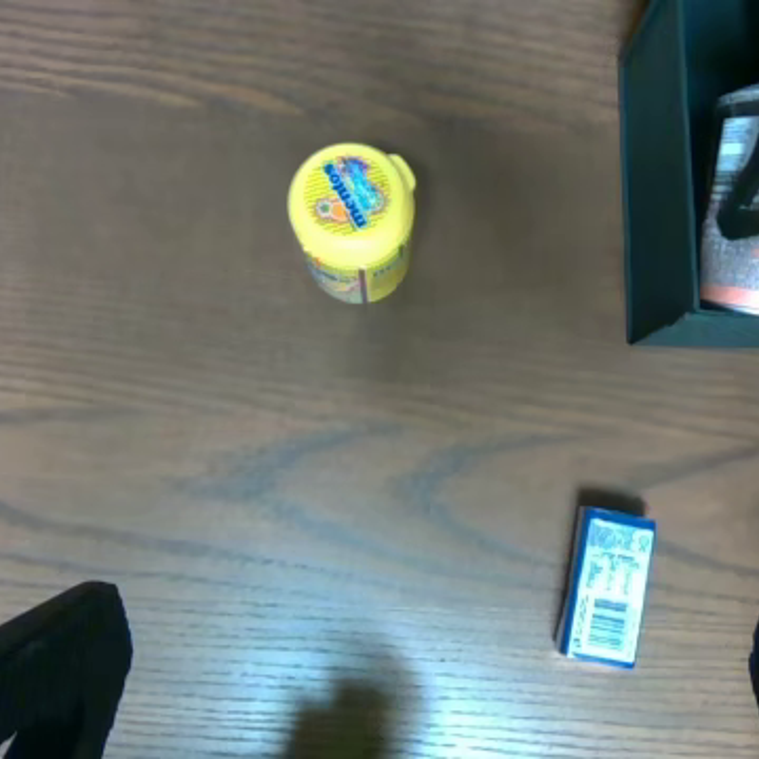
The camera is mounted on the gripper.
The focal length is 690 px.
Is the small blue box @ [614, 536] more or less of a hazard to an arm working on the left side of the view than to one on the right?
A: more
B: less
B
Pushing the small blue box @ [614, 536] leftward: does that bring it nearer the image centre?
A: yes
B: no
A
